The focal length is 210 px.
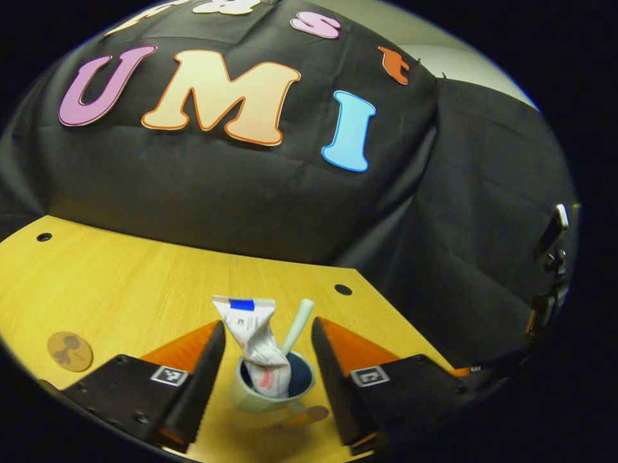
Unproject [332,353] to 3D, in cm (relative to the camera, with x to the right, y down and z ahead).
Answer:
(1.7, 7.7, 9.7)

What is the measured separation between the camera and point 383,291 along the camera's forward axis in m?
0.814

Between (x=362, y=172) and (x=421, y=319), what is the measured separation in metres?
0.686

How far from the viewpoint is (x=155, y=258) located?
388mm

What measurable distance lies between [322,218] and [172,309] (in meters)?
0.491

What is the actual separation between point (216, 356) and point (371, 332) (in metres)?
0.480

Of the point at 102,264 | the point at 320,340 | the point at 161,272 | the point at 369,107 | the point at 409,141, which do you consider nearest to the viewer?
the point at 320,340

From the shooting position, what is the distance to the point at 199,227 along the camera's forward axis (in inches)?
19.22

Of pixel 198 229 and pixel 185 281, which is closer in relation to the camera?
pixel 185 281

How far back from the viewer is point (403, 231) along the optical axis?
0.775m

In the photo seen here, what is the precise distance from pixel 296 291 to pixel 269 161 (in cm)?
39.3

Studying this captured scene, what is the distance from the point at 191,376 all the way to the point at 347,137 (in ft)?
2.138

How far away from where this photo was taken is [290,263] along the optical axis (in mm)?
655

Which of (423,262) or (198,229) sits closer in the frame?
(198,229)

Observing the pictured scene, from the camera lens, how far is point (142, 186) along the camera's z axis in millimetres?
371

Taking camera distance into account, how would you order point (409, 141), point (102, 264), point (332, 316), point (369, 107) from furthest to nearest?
1. point (409, 141)
2. point (369, 107)
3. point (332, 316)
4. point (102, 264)

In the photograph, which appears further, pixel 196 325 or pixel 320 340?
pixel 196 325

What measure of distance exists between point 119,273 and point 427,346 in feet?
2.772

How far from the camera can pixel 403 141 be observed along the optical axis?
629mm

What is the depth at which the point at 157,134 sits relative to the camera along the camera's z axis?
1.092 ft

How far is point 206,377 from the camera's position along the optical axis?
69mm

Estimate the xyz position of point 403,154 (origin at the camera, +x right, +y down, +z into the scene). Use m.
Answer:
(0.354, -0.311, 0.647)

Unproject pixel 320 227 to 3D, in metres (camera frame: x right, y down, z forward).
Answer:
(0.036, -0.013, 0.642)
